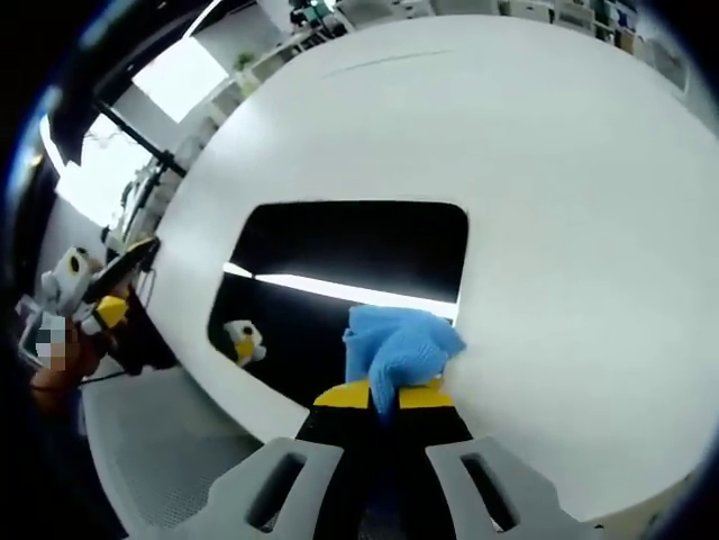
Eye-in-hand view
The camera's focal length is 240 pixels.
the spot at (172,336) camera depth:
0.24m
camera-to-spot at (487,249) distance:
0.14m
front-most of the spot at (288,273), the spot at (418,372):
the spot at (418,372)
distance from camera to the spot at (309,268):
0.18m
